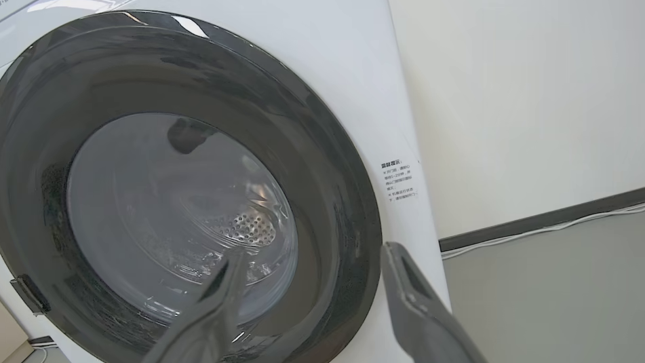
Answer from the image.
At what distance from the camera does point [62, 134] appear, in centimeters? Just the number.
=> 35.3
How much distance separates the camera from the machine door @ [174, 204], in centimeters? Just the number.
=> 42.8
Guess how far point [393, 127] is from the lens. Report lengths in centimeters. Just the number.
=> 34.7
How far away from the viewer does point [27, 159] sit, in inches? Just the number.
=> 14.0
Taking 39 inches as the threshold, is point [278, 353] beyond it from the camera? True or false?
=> false
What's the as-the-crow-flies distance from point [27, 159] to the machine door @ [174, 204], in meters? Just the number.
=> 0.168
